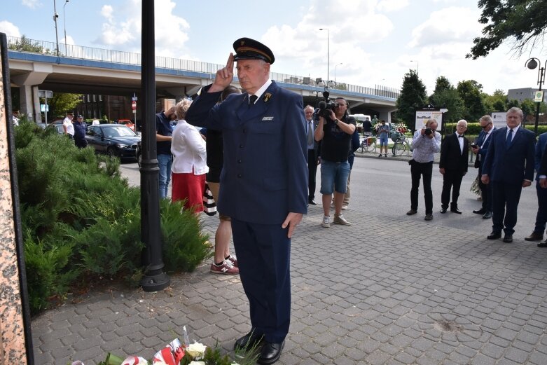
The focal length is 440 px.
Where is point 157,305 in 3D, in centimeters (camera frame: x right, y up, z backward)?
(-106, -112, -397)

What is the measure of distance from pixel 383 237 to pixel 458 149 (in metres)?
3.12

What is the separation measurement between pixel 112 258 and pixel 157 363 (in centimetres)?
238

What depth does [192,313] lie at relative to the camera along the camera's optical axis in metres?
3.83

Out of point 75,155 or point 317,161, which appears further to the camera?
point 317,161

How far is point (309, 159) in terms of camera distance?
31.1 ft

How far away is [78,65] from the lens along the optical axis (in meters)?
39.8

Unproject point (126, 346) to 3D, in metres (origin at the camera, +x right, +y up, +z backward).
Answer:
(-1.09, -1.22, -3.24)

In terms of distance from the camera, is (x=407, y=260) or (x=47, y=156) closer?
(x=47, y=156)

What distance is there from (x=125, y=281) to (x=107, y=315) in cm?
61

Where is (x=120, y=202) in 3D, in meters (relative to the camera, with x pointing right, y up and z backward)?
(-1.80, -0.24, -5.11)

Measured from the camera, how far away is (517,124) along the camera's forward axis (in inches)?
261

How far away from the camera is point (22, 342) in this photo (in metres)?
1.49

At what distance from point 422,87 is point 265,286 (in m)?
45.8

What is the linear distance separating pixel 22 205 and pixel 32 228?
0.79 feet

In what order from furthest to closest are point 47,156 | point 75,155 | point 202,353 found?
point 75,155 → point 47,156 → point 202,353

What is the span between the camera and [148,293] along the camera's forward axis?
4195 millimetres

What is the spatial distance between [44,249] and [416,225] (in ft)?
19.2

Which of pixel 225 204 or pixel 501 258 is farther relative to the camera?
pixel 501 258

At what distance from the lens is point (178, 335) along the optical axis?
10.9ft

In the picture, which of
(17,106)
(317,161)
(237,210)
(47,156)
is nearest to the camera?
(237,210)

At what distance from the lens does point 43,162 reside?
13.4 feet

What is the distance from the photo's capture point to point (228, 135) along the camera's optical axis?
3170 millimetres
